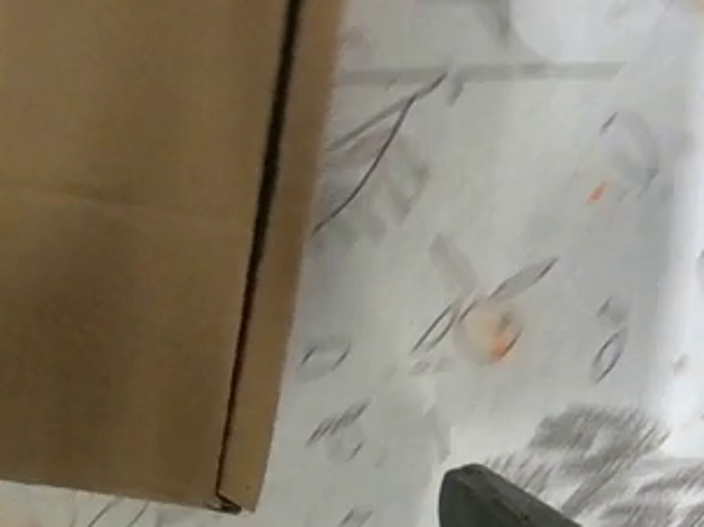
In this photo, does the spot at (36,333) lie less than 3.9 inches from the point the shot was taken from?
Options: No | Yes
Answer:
No
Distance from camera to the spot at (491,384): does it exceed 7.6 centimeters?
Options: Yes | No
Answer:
Yes
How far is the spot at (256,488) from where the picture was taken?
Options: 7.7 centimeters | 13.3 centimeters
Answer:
13.3 centimeters
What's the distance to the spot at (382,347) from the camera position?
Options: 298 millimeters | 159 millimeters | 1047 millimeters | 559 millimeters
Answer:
159 millimeters
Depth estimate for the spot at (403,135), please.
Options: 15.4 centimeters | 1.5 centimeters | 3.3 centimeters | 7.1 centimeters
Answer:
15.4 centimeters
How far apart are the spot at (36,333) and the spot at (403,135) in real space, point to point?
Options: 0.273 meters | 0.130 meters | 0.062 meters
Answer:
0.062 meters
